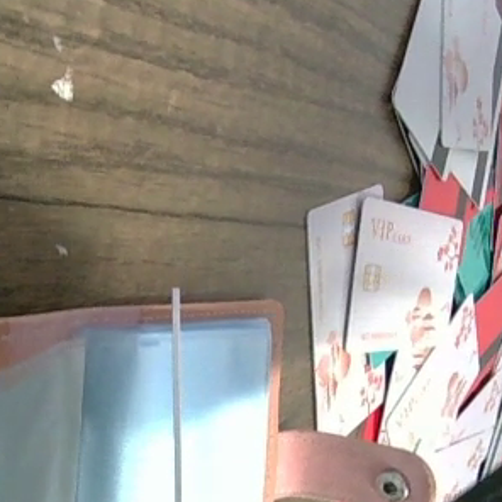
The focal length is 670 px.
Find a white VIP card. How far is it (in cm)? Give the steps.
Pixel: (407, 246)
Opposite edges: (394, 350), (414, 209)
Size in the image = √((414 − 394)² + (350 − 209)²) = 142 px
Actual size ≈ 5.4 cm
Distance = focal length × actual size / size in the image = 670 × 5.4 / 142 = 25.5 cm
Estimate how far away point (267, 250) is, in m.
0.187
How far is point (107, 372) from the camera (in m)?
0.131
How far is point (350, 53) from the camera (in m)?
0.208
